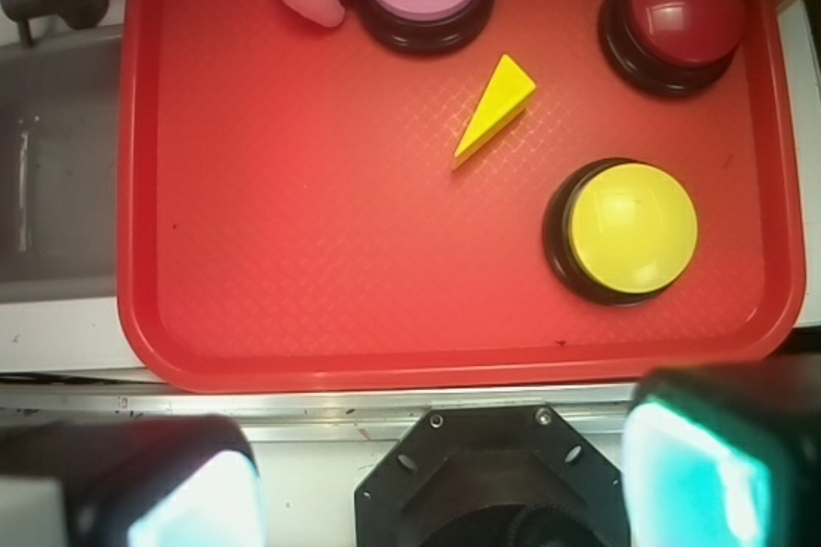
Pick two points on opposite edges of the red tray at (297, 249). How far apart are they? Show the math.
True span ≈ 41.1 cm
Edges: (120, 150), (792, 150)
Span in the image = 792 − 120 = 672 px
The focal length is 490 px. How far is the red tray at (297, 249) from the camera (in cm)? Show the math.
Distance from the camera = focal length × true span / span in the image = 490 × 41.1 / 672 = 30.0 cm
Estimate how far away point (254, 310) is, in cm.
29.1
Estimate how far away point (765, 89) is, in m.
0.30
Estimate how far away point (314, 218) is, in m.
0.29
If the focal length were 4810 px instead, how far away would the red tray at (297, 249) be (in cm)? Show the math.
Distance from the camera = focal length × true span / span in the image = 4810 × 41.1 / 672 = 294.2 cm
